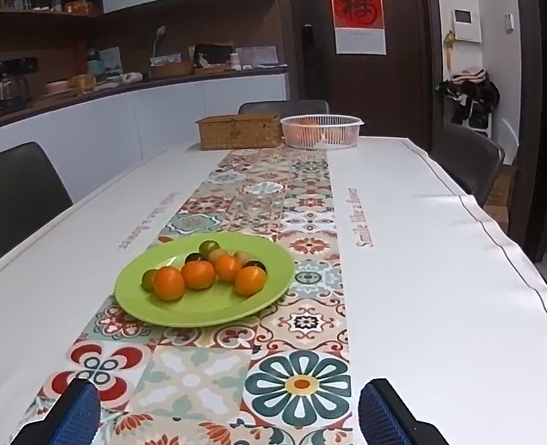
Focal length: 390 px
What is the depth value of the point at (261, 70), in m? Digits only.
2.090

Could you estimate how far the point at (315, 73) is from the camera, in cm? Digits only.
248.8

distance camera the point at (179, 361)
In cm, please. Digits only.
35.1

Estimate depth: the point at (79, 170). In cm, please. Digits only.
161.3

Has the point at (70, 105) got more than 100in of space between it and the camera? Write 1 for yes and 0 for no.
0

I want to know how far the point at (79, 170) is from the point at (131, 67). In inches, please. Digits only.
43.3

